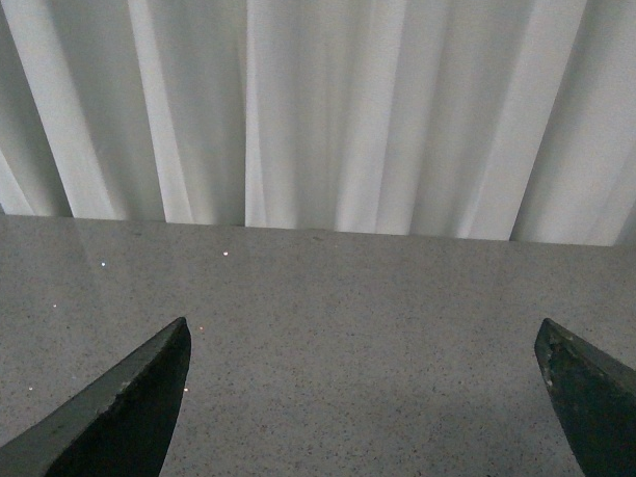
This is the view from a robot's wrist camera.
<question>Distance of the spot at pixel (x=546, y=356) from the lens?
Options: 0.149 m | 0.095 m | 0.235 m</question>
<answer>0.095 m</answer>
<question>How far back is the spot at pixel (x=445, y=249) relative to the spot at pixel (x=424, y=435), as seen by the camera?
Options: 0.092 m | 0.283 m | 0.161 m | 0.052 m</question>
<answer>0.283 m</answer>
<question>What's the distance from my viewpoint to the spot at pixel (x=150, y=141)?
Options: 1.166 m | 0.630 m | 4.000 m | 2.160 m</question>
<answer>0.630 m</answer>
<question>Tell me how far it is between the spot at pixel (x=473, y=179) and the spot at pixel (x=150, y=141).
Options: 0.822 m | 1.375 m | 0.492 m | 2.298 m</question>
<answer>0.492 m</answer>
